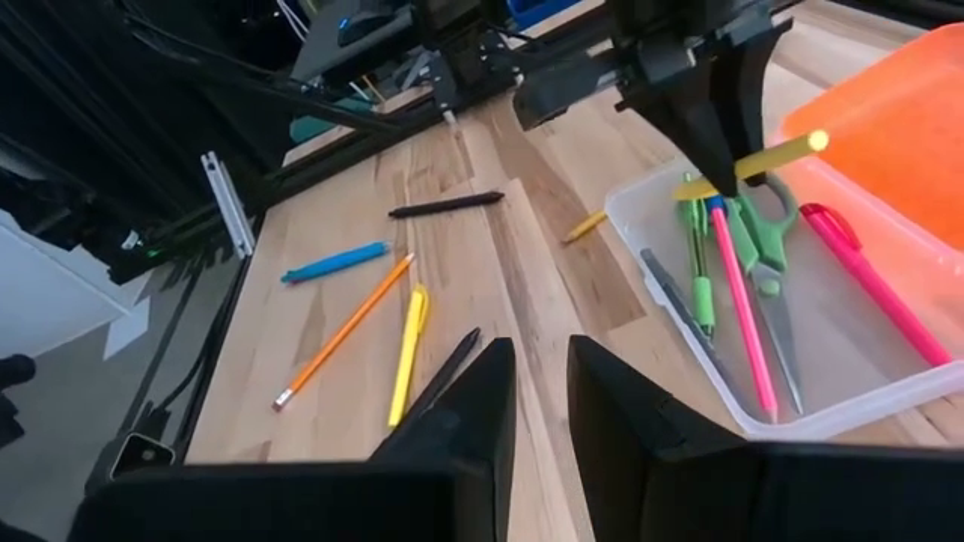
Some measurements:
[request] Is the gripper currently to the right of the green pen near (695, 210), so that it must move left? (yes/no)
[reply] no
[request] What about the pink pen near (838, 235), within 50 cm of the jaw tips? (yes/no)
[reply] yes
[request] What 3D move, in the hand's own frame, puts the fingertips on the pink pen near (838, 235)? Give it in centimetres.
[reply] right by 20.1, down by 2.7, forward by 18.8
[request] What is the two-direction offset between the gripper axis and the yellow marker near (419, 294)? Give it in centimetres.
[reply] left by 7.3, down by 11.3
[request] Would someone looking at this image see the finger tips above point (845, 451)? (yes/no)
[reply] yes
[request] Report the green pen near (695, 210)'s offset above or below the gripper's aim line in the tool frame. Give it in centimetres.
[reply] down by 2.5
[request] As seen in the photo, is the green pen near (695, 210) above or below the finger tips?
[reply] above
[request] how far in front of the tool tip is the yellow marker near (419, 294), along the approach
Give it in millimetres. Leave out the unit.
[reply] 298
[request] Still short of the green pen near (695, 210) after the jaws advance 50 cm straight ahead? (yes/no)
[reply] no
